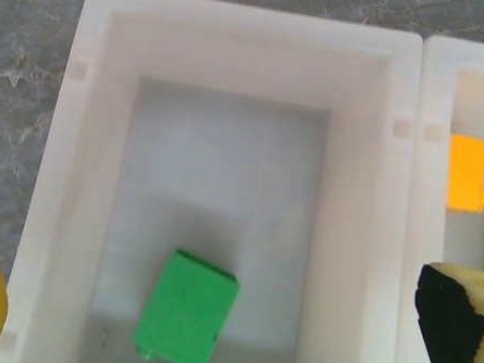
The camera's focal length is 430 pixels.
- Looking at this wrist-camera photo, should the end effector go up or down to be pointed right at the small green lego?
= down
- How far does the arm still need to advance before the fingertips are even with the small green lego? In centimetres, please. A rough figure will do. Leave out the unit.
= 6
